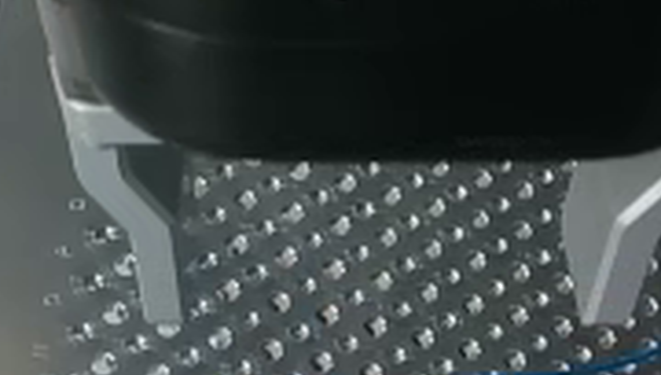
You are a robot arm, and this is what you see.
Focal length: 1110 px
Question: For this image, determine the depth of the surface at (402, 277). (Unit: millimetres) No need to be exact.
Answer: I'd say 448mm.

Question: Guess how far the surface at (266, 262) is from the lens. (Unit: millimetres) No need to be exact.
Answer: That's 432mm.

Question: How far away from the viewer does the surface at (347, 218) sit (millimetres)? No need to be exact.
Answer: I'd estimate 453mm.

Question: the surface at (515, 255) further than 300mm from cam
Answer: Yes.

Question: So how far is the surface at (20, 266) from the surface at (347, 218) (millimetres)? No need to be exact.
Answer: That's roughly 131mm.

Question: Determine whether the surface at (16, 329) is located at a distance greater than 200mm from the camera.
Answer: Yes.

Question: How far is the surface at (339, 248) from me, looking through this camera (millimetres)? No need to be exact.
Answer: It's about 445mm away.

